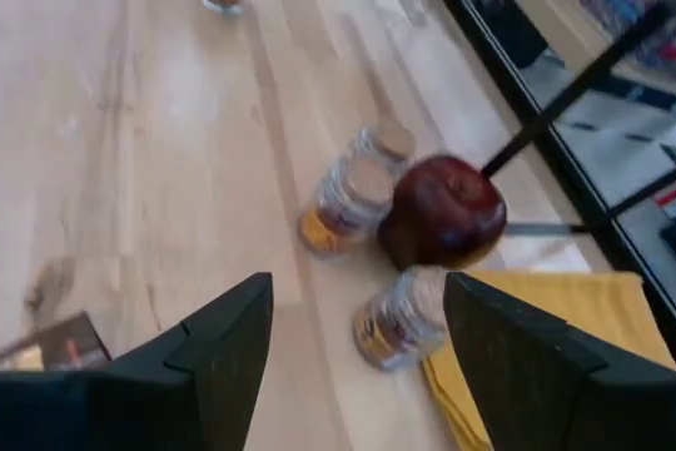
Operator: distance camera the small jar at (401,321)
Robot: 7.7 inches
Operator: distance camera the dark red round apple
Robot: 8.6 inches
Operator: Looking at the dark red round apple, how wide is it?
Robot: 2.9 inches
Operator: distance from the small jar at (401,321) to the dark red round apple at (442,226)?
Robot: 2.3 inches
